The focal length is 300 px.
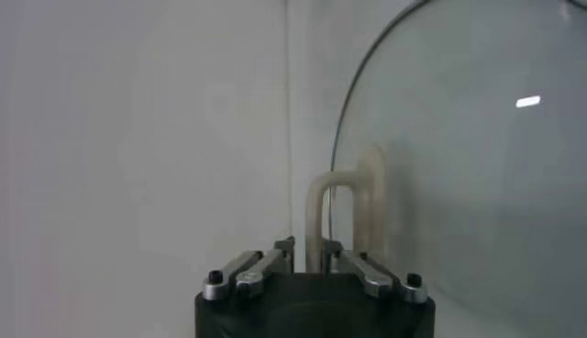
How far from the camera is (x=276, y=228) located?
1.847 feet

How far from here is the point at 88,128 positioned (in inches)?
19.64

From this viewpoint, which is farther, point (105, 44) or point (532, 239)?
point (105, 44)

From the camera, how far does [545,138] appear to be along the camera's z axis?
0.12 m

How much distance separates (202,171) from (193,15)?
0.28 metres

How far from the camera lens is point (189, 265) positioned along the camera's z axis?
52.6 centimetres

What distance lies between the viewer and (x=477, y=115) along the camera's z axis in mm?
150

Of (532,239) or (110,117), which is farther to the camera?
(110,117)

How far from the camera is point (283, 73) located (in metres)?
0.57

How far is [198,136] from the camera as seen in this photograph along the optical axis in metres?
0.54

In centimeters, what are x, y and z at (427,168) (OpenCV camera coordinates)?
(8.3, -0.1, 18.7)

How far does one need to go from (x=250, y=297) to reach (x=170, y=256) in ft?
1.40

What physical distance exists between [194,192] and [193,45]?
0.26 meters

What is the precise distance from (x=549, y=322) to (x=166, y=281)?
0.53m

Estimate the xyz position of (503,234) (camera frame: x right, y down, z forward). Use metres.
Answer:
(0.096, 0.030, 0.138)

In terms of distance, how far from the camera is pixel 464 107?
0.519 feet

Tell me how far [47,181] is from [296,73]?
44.1 centimetres

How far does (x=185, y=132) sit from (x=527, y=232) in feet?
1.67

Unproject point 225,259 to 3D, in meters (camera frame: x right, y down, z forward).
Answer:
(-0.126, 0.160, 0.541)

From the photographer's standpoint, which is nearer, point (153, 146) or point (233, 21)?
point (153, 146)

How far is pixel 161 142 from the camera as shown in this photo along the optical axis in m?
0.52
